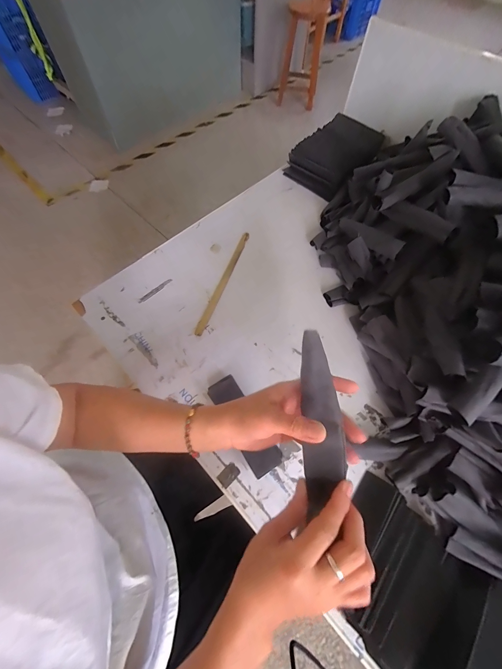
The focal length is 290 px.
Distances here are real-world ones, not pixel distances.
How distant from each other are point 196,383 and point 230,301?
17.5 centimetres

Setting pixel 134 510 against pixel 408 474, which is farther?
pixel 408 474

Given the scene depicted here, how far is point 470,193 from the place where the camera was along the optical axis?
0.42m

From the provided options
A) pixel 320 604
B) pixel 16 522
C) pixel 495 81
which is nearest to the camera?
pixel 16 522

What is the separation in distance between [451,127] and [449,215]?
0.579ft

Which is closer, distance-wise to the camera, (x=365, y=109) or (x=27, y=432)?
(x=27, y=432)

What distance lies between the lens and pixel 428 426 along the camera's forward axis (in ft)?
1.38

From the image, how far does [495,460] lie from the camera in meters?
0.37

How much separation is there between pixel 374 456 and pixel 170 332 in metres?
0.40

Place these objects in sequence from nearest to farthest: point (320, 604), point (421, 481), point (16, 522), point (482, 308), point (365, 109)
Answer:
point (16, 522)
point (320, 604)
point (482, 308)
point (421, 481)
point (365, 109)

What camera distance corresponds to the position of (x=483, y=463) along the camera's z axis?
0.38 meters

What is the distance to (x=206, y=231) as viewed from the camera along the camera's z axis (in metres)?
0.64

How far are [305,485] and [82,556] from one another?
0.686 ft

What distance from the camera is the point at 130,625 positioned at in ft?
1.04

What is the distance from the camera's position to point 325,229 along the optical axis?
0.63 metres

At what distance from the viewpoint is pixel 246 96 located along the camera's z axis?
224.0 cm

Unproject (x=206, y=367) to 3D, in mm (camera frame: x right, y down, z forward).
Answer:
(-81, 56, 513)

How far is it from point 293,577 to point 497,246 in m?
0.47

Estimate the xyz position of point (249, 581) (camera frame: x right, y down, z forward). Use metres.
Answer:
(-0.002, 0.226, 0.277)

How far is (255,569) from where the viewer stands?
0.914 ft

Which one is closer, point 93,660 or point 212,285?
point 93,660

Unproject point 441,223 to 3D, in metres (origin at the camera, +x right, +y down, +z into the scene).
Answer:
(0.293, -0.173, 0.437)

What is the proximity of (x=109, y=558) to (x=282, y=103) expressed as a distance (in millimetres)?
2915
